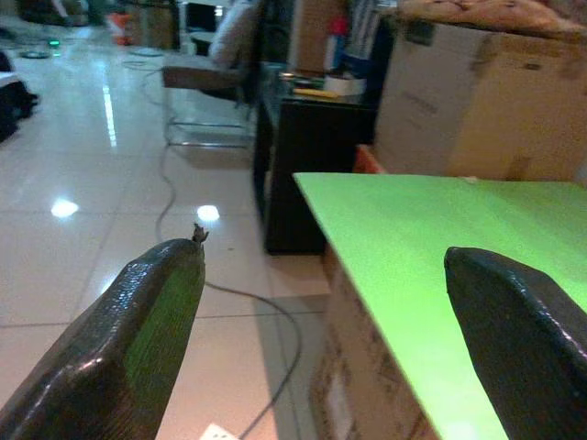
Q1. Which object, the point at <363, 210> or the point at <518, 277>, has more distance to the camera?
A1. the point at <363, 210>

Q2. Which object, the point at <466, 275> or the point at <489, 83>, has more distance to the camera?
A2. the point at <489, 83>

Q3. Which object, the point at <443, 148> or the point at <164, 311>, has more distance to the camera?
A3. the point at <443, 148>

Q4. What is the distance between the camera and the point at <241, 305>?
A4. approx. 1.033 m

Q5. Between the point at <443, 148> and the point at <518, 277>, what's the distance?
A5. approx. 0.684 m

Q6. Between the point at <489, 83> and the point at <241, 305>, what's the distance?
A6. approx. 0.785 m

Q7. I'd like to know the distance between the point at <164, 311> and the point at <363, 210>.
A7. approx. 0.467 m

